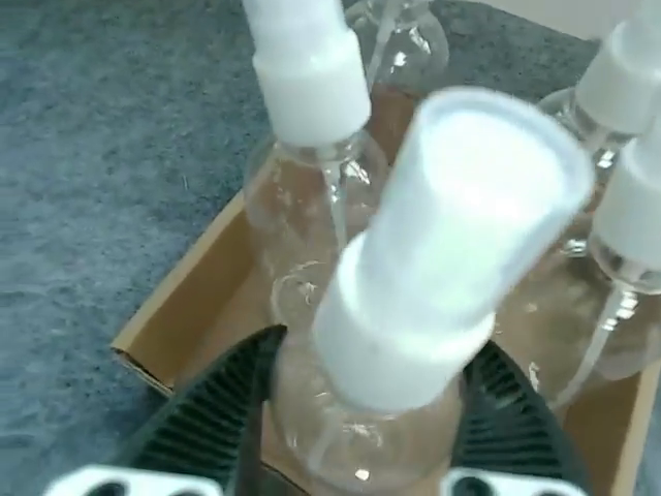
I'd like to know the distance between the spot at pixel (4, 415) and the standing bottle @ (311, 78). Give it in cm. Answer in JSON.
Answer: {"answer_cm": 17.0}
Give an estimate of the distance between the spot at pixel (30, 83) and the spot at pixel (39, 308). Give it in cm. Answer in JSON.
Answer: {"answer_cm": 13.8}
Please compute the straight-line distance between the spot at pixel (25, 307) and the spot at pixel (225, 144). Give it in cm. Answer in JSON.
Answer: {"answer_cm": 11.5}
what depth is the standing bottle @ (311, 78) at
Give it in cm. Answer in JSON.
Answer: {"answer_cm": 9.1}
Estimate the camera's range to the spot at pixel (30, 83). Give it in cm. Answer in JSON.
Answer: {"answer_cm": 25.3}
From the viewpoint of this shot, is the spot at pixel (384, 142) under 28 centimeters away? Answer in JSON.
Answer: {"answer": true}
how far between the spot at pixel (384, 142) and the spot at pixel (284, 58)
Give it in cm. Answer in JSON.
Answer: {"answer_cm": 9.0}
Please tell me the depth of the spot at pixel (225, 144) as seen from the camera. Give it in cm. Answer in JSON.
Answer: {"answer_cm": 24.0}
